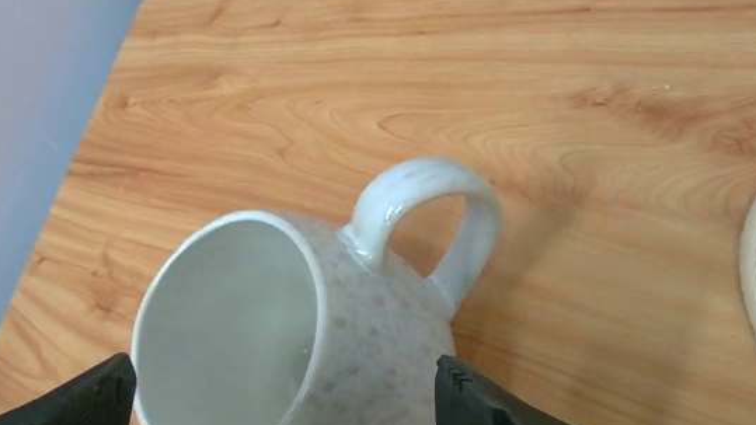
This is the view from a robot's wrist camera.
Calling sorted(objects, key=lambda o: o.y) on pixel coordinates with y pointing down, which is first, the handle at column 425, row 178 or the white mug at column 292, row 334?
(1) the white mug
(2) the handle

2

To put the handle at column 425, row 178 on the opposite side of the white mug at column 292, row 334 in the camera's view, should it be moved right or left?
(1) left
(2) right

1

